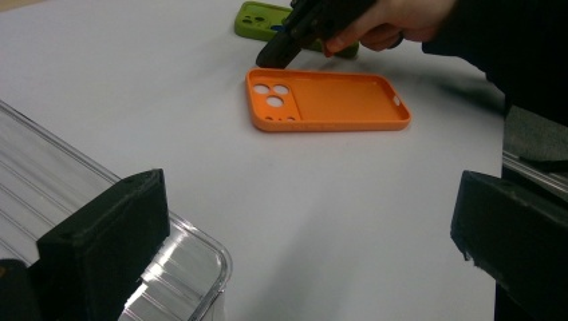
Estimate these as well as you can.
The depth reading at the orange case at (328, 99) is eleven inches.
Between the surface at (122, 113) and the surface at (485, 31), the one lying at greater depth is the surface at (485, 31).
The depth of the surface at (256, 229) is seven inches.
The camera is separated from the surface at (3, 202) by seven inches.
